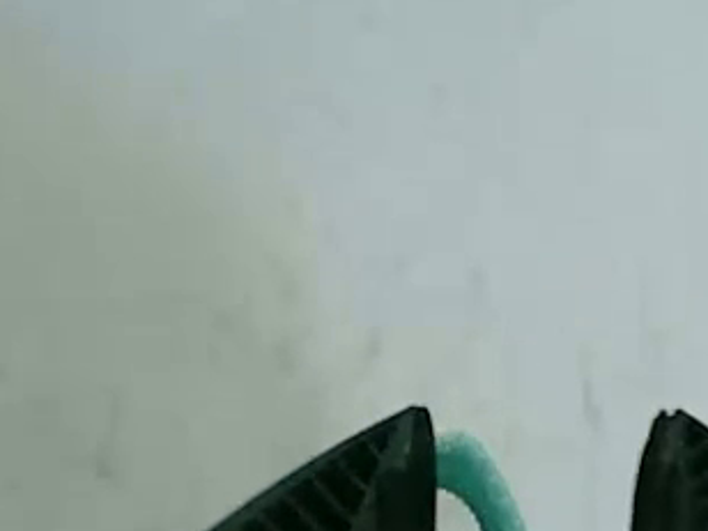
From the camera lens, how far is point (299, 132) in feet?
1.199

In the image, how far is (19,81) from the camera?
378mm

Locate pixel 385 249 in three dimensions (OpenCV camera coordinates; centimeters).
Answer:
(1.0, -0.5, 35.2)

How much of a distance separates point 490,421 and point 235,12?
171 mm

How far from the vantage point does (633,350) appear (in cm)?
33.5

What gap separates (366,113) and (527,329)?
95 millimetres

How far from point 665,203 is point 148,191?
0.176 metres

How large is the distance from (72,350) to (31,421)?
0.025m

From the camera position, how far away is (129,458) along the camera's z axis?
34.1cm

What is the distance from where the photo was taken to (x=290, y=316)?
1.143 ft

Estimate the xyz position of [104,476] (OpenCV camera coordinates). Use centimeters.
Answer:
(-7.8, 6.7, 34.0)

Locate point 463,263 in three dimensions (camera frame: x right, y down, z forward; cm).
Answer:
(3.7, -0.1, 34.8)

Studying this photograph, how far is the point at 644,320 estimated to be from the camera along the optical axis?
1.106 feet

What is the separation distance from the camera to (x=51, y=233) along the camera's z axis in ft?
1.190

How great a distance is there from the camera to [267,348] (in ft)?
1.135

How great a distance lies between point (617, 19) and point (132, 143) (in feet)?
0.576

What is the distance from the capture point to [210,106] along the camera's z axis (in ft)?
1.215

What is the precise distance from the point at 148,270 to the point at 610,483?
0.168 meters
